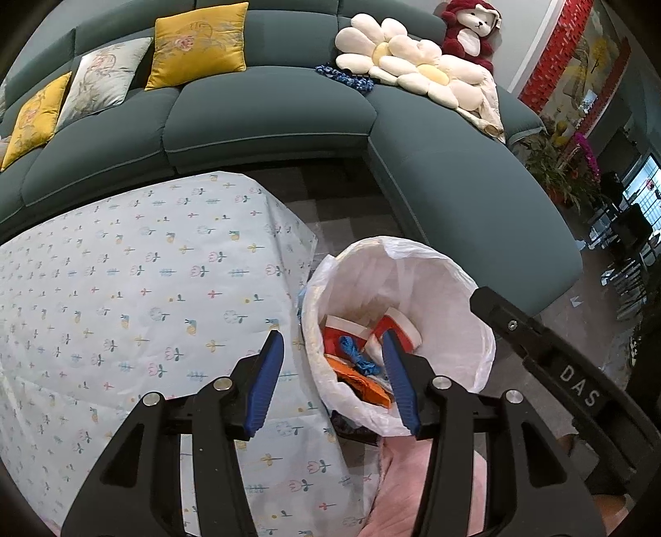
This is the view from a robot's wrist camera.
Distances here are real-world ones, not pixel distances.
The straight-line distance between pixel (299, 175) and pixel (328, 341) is 0.835 metres.
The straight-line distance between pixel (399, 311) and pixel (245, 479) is 0.359 metres.
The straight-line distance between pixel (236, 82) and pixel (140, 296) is 0.812 metres.
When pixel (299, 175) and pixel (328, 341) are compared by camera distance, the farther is pixel (299, 175).
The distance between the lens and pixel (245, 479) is 0.182 metres.
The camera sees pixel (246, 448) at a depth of 0.201 metres.
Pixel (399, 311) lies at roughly 0.438 metres from the camera.
